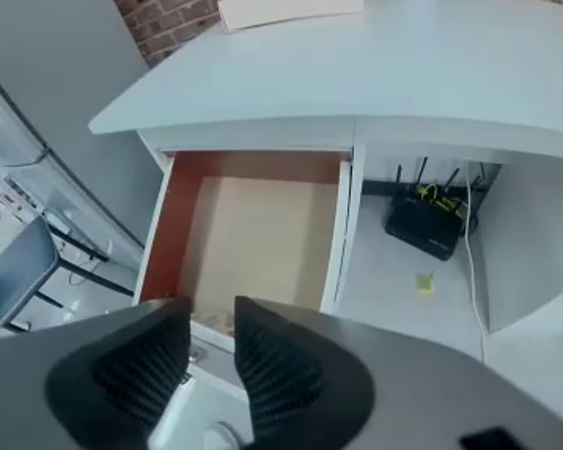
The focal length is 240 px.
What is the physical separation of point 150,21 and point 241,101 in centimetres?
78.1

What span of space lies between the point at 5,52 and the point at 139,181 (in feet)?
1.84

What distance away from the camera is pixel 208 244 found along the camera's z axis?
17.06 inches

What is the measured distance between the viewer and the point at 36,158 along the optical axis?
355 millimetres

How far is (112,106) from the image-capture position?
258 millimetres

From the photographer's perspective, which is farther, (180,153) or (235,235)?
(235,235)

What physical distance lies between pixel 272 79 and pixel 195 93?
0.08 meters

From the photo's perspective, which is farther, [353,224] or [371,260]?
[371,260]

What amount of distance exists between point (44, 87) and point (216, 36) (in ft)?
1.48

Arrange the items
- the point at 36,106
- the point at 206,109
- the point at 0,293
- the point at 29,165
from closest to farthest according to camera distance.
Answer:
1. the point at 206,109
2. the point at 36,106
3. the point at 29,165
4. the point at 0,293

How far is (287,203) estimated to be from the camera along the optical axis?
413 millimetres

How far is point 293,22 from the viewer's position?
302 millimetres

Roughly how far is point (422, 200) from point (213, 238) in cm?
83.1

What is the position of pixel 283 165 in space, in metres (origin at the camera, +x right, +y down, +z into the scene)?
(0.006, -0.094, 0.381)

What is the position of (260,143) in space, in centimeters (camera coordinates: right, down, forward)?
(-2.3, -9.7, 27.5)

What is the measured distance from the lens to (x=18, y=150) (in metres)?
0.33

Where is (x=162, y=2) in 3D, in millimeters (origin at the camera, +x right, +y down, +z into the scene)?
(-331, -701, 485)

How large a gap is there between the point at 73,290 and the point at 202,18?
52.93 inches

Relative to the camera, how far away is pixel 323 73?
18.8 cm

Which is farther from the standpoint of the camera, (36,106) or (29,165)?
(29,165)

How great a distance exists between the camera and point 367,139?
241 mm

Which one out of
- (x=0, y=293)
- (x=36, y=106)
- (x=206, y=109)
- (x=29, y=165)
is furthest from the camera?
(x=0, y=293)

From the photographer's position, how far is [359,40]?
0.22 m
